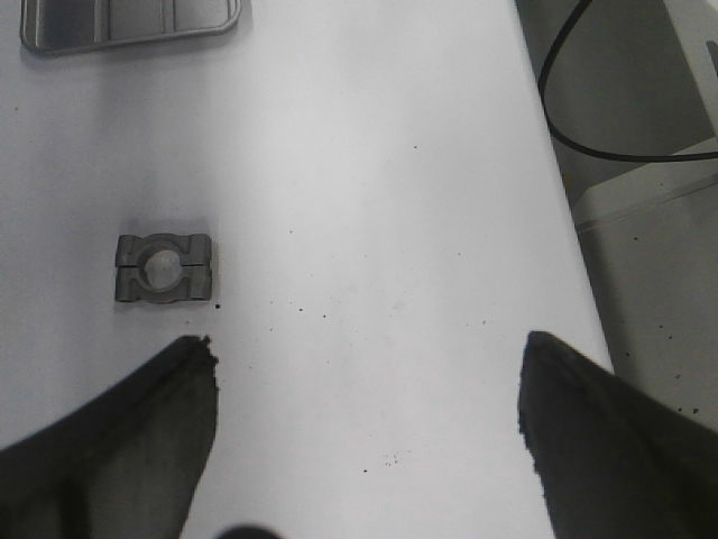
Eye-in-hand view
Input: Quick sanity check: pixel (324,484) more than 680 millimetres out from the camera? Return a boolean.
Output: False
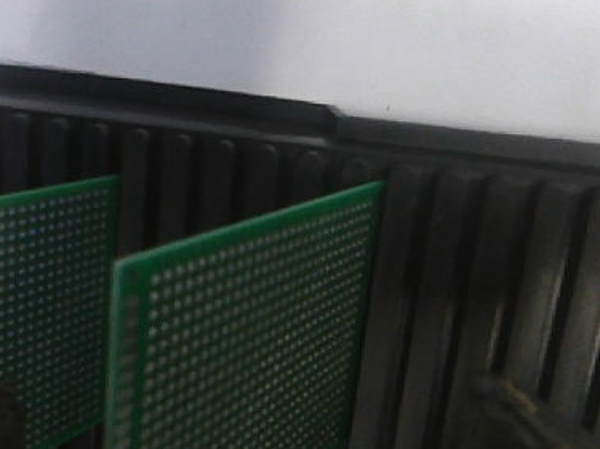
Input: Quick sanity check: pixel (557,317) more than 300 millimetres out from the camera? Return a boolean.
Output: False
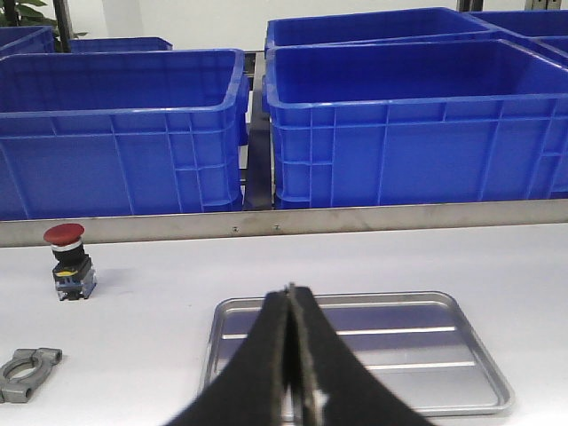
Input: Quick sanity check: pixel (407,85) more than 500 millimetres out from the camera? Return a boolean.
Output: True
